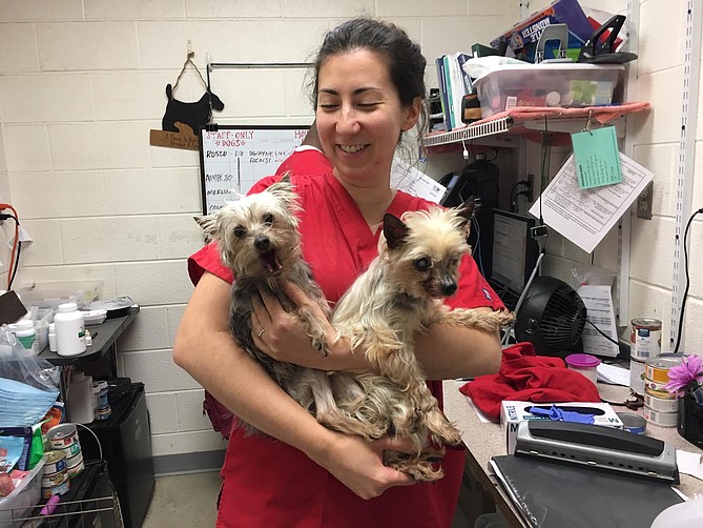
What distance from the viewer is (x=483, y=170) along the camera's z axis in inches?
116

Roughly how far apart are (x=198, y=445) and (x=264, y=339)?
8.44 feet

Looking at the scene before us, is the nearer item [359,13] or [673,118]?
[673,118]

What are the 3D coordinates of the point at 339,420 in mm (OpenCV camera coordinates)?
(-24, 326, 1102)

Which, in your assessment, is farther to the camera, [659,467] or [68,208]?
[68,208]

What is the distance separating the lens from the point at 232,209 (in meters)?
1.16

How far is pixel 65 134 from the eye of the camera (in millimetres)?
2955

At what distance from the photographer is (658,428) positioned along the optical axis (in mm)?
1621

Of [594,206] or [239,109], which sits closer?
[594,206]

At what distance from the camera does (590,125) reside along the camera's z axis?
80.1 inches

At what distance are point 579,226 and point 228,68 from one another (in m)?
2.09

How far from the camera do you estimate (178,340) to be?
1.07m

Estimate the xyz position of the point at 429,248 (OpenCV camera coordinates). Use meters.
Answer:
(0.16, -0.03, 1.11)

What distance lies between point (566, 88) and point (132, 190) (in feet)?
7.69

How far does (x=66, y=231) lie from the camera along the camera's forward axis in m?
3.04

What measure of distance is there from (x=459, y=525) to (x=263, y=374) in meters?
2.30

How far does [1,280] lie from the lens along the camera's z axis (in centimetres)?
279

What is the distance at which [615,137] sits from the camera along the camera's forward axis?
198 cm

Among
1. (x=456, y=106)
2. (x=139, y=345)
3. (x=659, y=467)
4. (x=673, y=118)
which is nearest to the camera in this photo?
(x=659, y=467)

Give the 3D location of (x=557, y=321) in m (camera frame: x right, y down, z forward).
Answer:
(0.84, 0.23, 2.17)

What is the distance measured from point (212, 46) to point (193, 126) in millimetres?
458

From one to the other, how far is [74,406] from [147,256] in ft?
3.02

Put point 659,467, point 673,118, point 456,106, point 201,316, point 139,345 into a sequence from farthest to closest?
point 139,345, point 456,106, point 673,118, point 659,467, point 201,316
